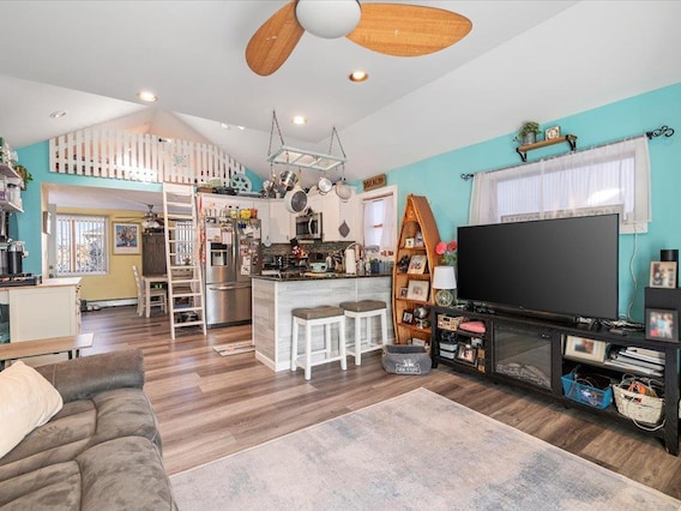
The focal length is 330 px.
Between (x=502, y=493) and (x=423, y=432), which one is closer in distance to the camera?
(x=502, y=493)

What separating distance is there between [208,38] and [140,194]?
4956 millimetres

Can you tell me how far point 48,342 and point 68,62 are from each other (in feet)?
7.39

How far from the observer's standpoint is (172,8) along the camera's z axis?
6.70ft

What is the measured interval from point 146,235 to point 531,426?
8.31 meters

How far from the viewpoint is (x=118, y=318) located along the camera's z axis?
6.53 m

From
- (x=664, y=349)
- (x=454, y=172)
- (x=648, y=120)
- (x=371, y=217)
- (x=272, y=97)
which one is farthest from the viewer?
(x=371, y=217)

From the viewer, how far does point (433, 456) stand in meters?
2.07

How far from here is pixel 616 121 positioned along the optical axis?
2713 mm

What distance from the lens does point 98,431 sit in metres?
1.50

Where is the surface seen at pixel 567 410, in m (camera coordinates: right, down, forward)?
(1.81, 1.24, 2.69)

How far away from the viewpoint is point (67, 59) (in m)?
2.56

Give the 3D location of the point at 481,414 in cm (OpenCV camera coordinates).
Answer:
(109, 123, 261)

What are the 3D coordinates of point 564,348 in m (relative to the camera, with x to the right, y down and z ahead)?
(1.76, 0.73, 2.65)

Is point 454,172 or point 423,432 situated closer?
point 423,432

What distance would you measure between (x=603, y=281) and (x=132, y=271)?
9.05 m

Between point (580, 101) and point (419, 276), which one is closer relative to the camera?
point (580, 101)

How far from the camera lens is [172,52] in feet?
8.20

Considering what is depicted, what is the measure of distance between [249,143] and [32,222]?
3.58 meters

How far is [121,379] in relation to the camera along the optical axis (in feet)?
6.46

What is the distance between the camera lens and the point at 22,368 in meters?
1.66

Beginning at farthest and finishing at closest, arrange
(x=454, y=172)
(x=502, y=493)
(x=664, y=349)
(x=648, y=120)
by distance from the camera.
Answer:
1. (x=454, y=172)
2. (x=648, y=120)
3. (x=664, y=349)
4. (x=502, y=493)

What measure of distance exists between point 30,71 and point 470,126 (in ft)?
13.3
